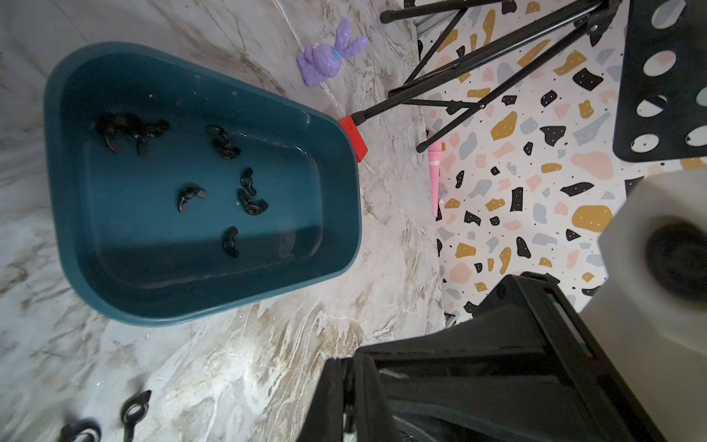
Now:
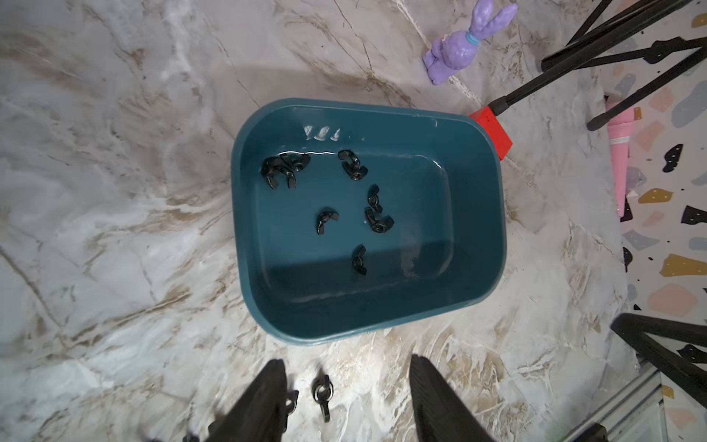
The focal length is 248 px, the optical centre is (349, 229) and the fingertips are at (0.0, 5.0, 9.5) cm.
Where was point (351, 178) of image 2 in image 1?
[221, 156]
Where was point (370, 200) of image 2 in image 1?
[243, 182]
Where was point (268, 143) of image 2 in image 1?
[106, 95]
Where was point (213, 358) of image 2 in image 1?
[2, 375]
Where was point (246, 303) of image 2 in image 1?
[74, 288]
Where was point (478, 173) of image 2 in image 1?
[342, 169]
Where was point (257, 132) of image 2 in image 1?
[88, 75]
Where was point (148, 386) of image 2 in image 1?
out of view
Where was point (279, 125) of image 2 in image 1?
[123, 75]
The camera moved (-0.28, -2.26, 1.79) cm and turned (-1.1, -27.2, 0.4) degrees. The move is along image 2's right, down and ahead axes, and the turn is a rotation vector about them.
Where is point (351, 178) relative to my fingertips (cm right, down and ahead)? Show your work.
Same point in image 1: (221, 156)
Lens distortion: small
With the camera's turn undone = (221, 156) rotated by (1.1, 27.2, -0.4) degrees = (348, 160)
Shift in y = 160 - 178 = -18 px
Pixels from centre = 160 - 229 = -69 px
Depth = (focal length * move down - pixels from centre * move ahead) / shift = (248 * (-2.26) - (-69) * 1.79) / (-18) = (-560.48 - (-123.51)) / (-18) = -436.97 / (-18) = 24.3 cm
Right of the camera: about 0.2 cm
Down from the camera: about -4.7 cm
From the fingertips = (right, down, depth) - fingertips = (0.2, -4.7, 24.3) - (0.0, 5.0, 9.5) = (0.2, -9.7, 14.8) cm
If I closed now, would that point be between the fingertips? no
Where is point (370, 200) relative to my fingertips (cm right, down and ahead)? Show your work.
Same point in image 1: (243, 182)
Lens distortion: small
With the camera's turn undone = (243, 182) rotated by (1.1, 27.2, -0.4) degrees = (366, 181)
Shift in y = 181 - 200 = -19 px
Pixels from centre = 181 - 229 = -48 px
Depth = (focal length * move down - pixels from centre * move ahead) / shift = (248 * (-2.26) - (-48) * 1.79) / (-19) = (-560.48 - (-85.92)) / (-19) = -474.56 / (-19) = 25.0 cm
Right of the camera = (x - centre x) * depth / focal length = (370 - 349) * 25.0 / 248 = 2.1 cm
Down from the camera = (y - centre y) * depth / focal length = (200 - 229) * 25.0 / 248 = -2.9 cm
From the fingertips = (right, down, depth) - fingertips = (2.1, -2.9, 25.0) - (0.0, 5.0, 9.5) = (2.1, -7.9, 15.5) cm
If I closed now, would that point be between the fingertips? no
